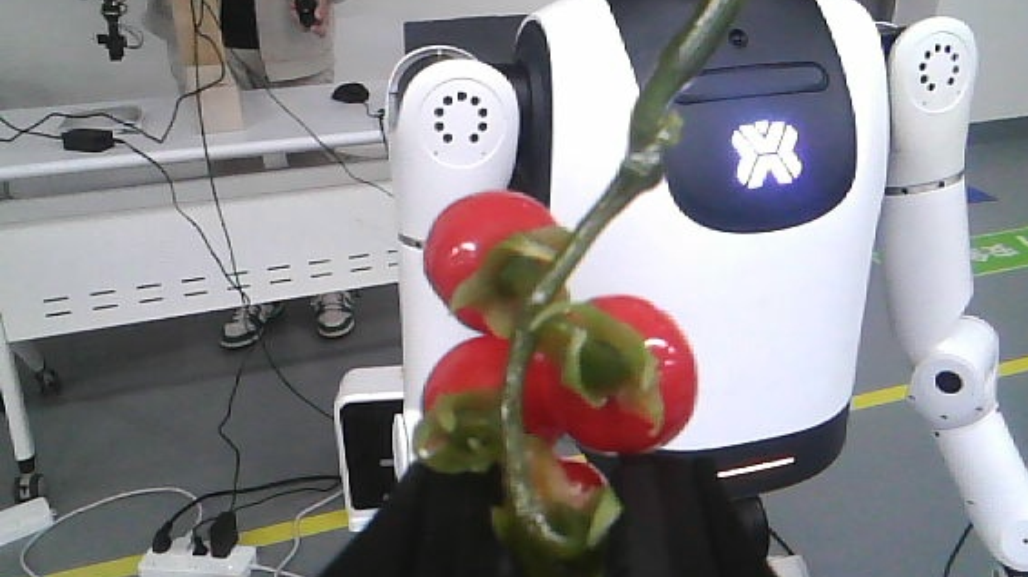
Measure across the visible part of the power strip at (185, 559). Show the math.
Real size ≈ 22.8 cm
Endpoints: (142, 557), (255, 563)
Apparent size = √((255 - 142)² + (563 - 557)²) = 113 px
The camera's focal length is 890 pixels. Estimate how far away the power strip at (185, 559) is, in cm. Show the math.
Depth = focal length · real size / apparent size = 890 · 22.8 / 113 = 179.6 cm
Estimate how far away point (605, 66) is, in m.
0.69
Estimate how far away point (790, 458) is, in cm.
78.2
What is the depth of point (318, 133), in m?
2.01
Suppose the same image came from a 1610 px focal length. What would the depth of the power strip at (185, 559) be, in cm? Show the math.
Depth = focal length · real size / apparent size = 1610 · 22.8 / 113 = 324.8 cm
